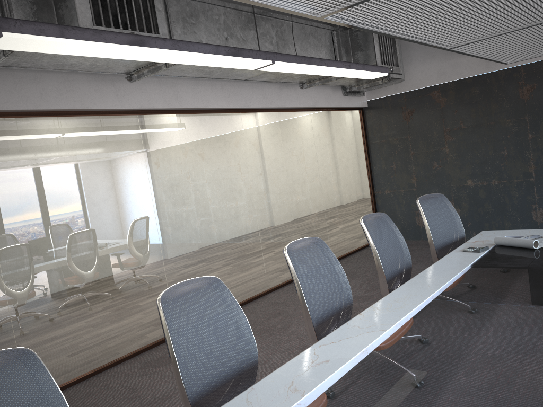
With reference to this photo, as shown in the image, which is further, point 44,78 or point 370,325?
point 44,78

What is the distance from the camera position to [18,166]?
13.0 feet

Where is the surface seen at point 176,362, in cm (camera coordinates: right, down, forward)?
(-42, 70, 206)

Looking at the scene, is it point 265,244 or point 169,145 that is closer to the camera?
point 169,145

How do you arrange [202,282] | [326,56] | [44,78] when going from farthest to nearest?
1. [326,56]
2. [44,78]
3. [202,282]

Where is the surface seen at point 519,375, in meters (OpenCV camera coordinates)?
(0.93, 0.65, 1.77)

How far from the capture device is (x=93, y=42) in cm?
253

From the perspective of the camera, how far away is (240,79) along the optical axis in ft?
17.5

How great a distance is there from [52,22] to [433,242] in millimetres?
3507

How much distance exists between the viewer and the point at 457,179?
297 inches

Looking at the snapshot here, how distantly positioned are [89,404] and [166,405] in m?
0.71

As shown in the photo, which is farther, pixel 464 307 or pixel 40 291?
pixel 40 291

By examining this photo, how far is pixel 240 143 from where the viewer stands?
6024 mm

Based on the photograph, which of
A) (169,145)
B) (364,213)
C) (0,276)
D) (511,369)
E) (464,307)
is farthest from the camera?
(364,213)

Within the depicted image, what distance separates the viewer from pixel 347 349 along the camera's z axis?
2.24 metres

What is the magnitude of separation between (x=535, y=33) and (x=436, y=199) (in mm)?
1644

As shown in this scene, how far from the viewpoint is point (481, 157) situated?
7267 millimetres

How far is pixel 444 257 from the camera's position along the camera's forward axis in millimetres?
3680

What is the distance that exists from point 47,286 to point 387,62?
4.83 meters

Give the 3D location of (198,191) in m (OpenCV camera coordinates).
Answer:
(-0.85, -0.14, 5.44)

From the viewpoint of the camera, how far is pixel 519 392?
65.1 inches

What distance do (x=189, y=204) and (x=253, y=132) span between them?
1.48 metres

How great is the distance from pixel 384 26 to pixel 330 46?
134 inches
